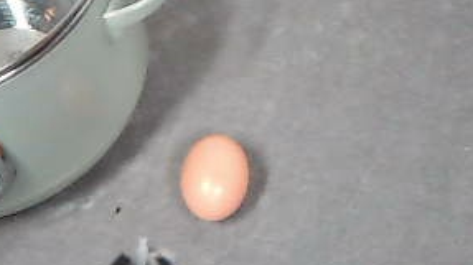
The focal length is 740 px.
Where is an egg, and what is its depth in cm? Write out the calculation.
Location: (213, 180)
Opposite edges: (214, 134), (214, 219)
Apparent span = 219 - 134 = 85 px
Physical span: about 5.5 cm
Distance from the camera = focal length * physical span / apparent span = 740 * 5.5 / 85 = 47.9 cm
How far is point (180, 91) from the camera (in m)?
0.533
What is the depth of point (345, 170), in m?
0.472
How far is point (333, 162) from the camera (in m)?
0.478
